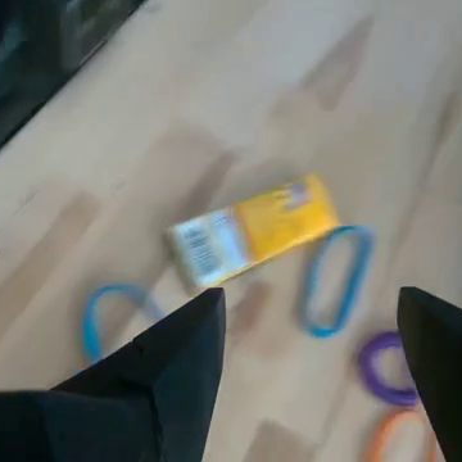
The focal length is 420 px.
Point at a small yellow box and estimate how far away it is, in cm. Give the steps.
Pixel: (236, 236)
Edge pixels: (243, 202), (265, 260)
Size in the image = √((265 - 243)² + (260 - 202)²) = 62 px
Actual size ≈ 3.4 cm
Distance = focal length × actual size / size in the image = 420 × 3.4 / 62 = 23.0 cm
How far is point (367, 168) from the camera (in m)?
0.291
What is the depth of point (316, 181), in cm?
25.1
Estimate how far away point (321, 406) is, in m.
0.241
